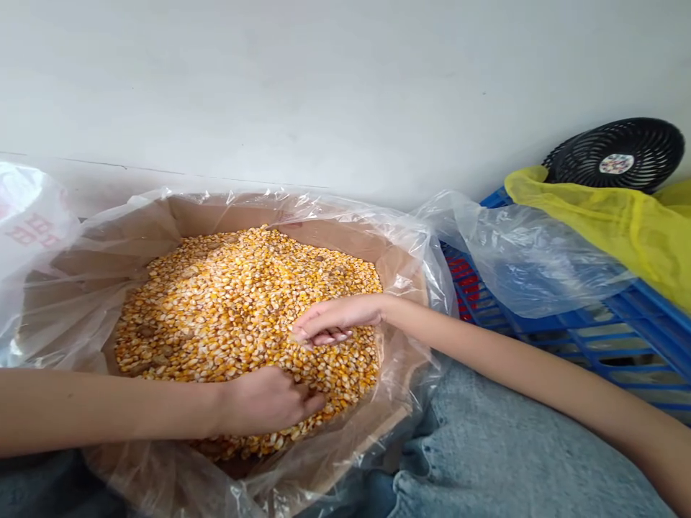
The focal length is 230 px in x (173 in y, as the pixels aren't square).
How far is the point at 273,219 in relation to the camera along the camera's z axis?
431mm

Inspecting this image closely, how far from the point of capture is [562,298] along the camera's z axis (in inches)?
11.96

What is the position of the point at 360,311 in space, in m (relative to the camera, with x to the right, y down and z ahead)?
(0.013, 0.072, 0.244)

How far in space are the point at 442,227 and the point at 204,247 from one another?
418mm

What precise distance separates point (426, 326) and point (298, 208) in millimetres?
313

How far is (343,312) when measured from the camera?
238 millimetres

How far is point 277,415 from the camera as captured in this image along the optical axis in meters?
0.203

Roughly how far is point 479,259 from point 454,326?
0.452ft

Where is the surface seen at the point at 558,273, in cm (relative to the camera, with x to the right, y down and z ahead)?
(24.4, 2.3, 32.0)

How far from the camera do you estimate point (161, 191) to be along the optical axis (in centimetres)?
29.3

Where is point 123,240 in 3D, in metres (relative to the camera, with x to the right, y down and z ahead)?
(-0.309, -0.035, 0.264)

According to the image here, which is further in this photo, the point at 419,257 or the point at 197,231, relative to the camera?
the point at 197,231

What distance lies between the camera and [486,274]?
320mm

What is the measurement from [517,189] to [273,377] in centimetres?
42.6

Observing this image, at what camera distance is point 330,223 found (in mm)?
432

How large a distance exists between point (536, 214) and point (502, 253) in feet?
0.269

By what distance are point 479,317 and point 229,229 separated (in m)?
0.521

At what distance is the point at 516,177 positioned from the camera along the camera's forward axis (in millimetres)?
351

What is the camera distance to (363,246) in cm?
46.2
